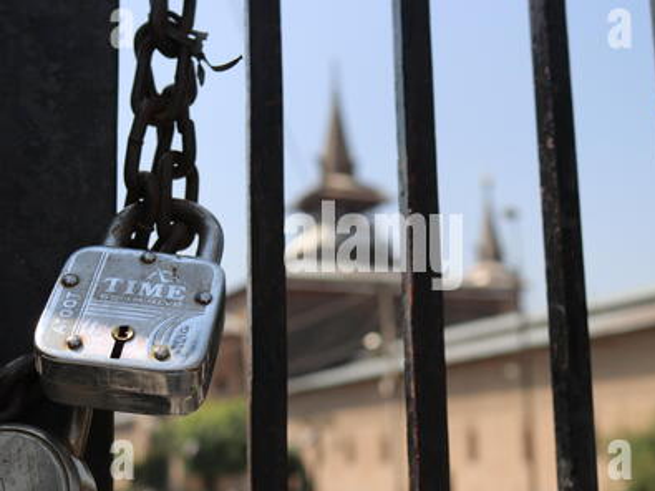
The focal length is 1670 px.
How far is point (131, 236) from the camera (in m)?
0.634
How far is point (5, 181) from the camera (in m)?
0.632
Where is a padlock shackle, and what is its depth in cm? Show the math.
Location: (179, 214)
Edge pixels: (111, 223), (221, 231)
Size in the image = √((221 − 111)² + (231 − 223)²) = 110 px
Physical size ≈ 4.2 cm
Depth = focal length × physical size / size in the image = 1670 × 4.2 / 110 = 63.8 cm
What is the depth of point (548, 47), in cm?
73.3
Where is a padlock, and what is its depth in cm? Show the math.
Location: (135, 322)
Edge pixels: (67, 402), (218, 223)
Size in the image = √((218 − 67)² + (402 − 223)²) = 234 px
Physical size ≈ 8.1 cm
Depth = focal length × physical size / size in the image = 1670 × 8.1 / 234 = 57.8 cm
